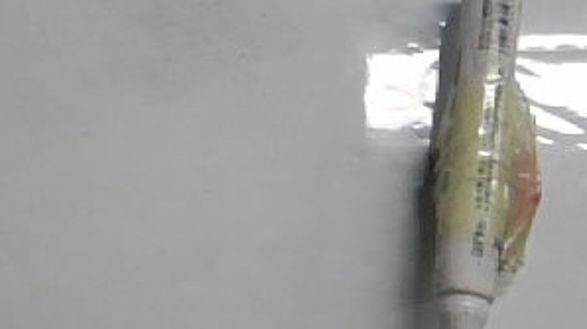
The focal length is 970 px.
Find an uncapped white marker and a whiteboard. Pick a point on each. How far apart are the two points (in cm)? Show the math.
Uncapped white marker: pixel (481, 158), depth: about 24.9 cm
Whiteboard: pixel (12, 235), depth: about 27.0 cm
Gap across the image: about 12.9 cm
Depth gap = 27.0 - 24.9 = 2.1 cm
Straight-line distance = sqrt(gap across the image^2 + depth gap^2) = sqrt(12.9^2 + 2.1^2) = 13.1 cm
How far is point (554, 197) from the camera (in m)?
0.278
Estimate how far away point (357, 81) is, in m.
0.287
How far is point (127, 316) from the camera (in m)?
0.265
